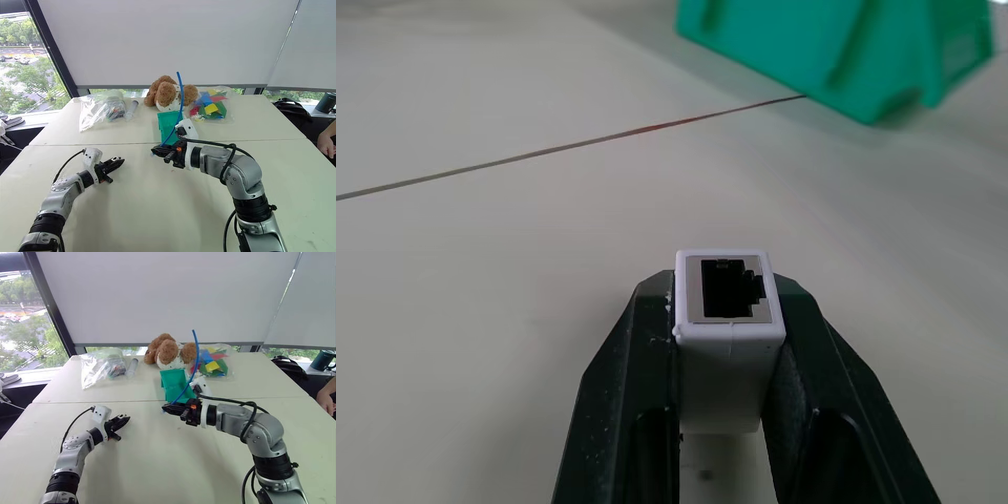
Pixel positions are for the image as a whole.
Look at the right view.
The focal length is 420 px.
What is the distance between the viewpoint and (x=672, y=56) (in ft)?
0.810

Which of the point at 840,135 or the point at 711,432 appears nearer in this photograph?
the point at 711,432

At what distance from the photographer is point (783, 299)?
0.246 ft

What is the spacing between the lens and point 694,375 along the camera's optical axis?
0.072m

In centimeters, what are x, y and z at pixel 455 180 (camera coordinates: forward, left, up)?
(14.5, 7.6, 2.6)

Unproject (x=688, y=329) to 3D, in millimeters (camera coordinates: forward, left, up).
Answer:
(67, -3, -12)

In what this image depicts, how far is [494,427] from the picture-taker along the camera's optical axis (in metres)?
0.083

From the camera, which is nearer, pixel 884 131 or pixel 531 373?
pixel 531 373

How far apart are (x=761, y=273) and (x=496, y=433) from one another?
0.202 feet

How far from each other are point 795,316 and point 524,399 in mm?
59

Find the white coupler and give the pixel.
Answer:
(725,316)

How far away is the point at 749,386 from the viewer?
0.074m

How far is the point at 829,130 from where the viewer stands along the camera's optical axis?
0.689 ft

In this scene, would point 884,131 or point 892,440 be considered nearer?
point 892,440

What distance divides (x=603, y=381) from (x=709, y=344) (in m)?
0.018

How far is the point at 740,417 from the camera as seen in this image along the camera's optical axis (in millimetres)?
80

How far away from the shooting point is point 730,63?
0.826ft
